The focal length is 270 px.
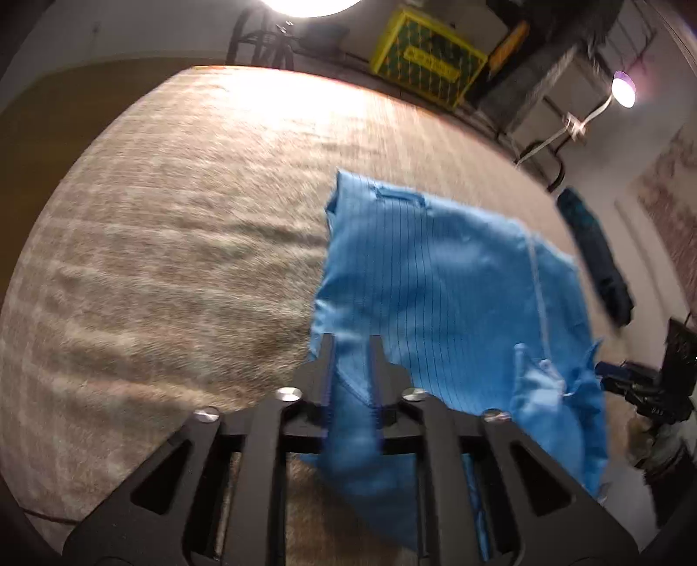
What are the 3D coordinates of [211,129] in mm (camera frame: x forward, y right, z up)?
(231, -150, 161)

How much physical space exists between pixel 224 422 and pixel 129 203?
211mm

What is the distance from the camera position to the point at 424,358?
0.517ft

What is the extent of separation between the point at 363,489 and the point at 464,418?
79 millimetres

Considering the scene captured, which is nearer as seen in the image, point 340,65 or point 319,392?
point 319,392

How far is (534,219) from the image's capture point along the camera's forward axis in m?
0.386

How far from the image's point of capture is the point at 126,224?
15.9 centimetres

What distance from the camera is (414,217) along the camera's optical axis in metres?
0.195

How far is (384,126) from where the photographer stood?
330 millimetres

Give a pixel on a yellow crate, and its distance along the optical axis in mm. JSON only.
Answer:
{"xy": [427, 65], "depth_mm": 671}

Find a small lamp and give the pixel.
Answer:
[622, 87]

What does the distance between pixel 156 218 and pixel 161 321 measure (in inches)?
3.41

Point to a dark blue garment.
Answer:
(597, 257)

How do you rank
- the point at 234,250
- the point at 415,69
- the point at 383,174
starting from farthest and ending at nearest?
the point at 415,69 → the point at 383,174 → the point at 234,250

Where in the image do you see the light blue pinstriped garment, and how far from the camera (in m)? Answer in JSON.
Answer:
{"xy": [435, 269], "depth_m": 0.181}

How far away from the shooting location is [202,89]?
270 millimetres

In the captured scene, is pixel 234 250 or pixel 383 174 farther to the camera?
pixel 383 174

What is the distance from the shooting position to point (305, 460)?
12.2 centimetres

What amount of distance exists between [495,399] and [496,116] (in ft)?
3.029

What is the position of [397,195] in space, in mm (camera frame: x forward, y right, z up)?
(200, 37, 64)

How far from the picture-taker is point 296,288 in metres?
0.178
